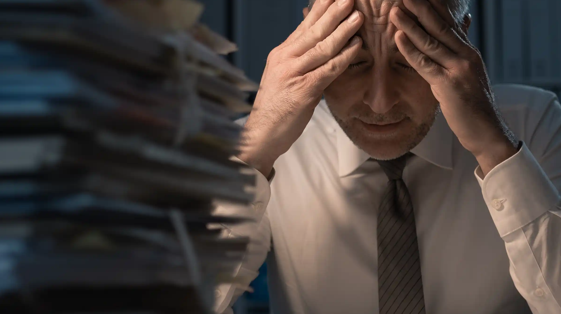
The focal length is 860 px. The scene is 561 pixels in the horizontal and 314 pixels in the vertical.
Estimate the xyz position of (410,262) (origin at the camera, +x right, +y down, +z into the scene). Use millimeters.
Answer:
(260, 210, 1715)

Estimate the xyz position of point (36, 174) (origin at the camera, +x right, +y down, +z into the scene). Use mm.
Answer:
(-124, 8, 449)

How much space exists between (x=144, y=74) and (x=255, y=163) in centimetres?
108

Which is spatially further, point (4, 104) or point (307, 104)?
point (307, 104)

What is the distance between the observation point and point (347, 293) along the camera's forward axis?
1911 millimetres

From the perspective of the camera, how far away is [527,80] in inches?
117

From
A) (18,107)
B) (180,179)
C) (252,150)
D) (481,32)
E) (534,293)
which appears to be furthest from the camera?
(481,32)

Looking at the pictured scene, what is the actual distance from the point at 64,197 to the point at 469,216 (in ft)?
4.99

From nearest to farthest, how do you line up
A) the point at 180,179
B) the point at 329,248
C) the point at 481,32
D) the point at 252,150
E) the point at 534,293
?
the point at 180,179
the point at 534,293
the point at 252,150
the point at 329,248
the point at 481,32

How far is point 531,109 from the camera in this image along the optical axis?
2.06 metres

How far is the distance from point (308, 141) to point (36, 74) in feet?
5.33

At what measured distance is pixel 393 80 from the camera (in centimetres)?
149

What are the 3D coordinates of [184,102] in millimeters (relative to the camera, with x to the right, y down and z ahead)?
(-62, -36, 561)

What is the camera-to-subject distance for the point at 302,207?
1.98 meters

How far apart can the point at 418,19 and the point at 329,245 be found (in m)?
0.69

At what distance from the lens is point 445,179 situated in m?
1.91

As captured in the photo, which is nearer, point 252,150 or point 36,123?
point 36,123

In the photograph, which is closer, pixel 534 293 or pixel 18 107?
pixel 18 107

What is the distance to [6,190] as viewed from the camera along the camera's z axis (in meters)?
0.44

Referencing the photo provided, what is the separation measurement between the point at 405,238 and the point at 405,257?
0.12 feet

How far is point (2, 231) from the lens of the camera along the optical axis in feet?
1.44

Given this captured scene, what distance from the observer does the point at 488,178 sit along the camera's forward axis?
4.39ft

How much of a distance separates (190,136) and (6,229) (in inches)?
6.4
